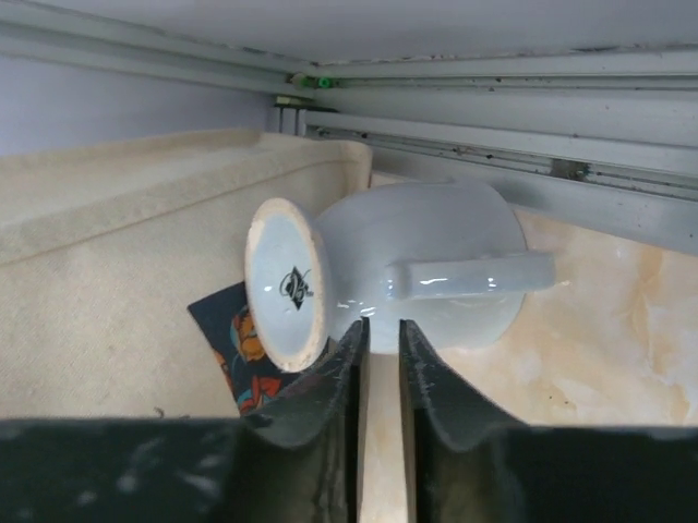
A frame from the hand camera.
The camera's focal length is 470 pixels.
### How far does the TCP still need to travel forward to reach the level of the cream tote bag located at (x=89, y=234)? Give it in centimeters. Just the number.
4.5

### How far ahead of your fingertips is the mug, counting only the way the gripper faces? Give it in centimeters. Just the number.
3.4

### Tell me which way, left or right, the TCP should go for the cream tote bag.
left

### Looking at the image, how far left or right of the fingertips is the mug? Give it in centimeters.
0.9 to the right

